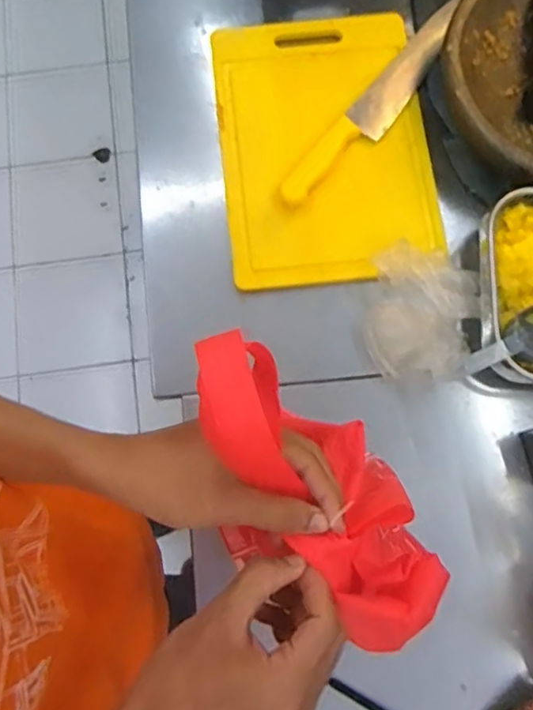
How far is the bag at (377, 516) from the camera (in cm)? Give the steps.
Endpoints: (196, 379), (449, 580)
True size: about 19.9 cm
Size in pixels = sqrt((449 - 196)^2 + (580 - 379)^2) = 323 px
Focal length: about 580 px
Depth = focal length * true size / size in pixels = 580 * 19.9 / 323 = 35.7 cm
